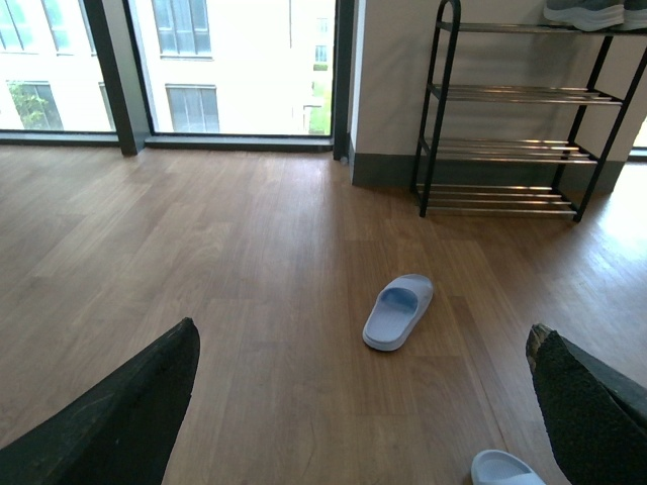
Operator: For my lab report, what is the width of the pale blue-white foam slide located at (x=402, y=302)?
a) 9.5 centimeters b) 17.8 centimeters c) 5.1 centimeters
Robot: a
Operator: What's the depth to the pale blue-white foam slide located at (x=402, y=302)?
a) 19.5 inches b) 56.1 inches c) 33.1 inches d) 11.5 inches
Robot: c
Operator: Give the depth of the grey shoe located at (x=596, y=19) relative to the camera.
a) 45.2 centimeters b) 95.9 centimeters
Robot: b
